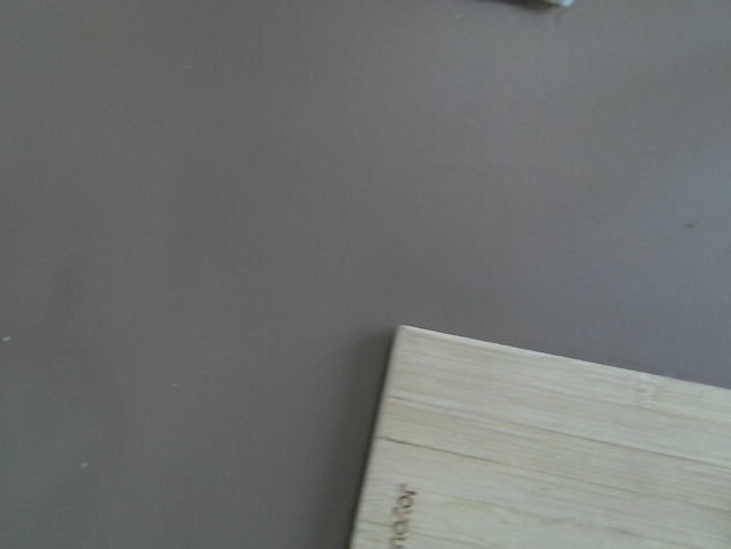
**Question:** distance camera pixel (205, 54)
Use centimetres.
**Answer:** about 35.1 centimetres

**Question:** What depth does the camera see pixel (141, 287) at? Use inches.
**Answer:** about 12.9 inches

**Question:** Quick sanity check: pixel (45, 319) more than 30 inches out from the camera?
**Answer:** no

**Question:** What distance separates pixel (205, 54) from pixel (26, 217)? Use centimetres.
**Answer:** about 15.6 centimetres

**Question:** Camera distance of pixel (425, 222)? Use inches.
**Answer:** about 13.0 inches

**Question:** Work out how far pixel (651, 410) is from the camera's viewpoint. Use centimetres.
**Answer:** about 29.6 centimetres

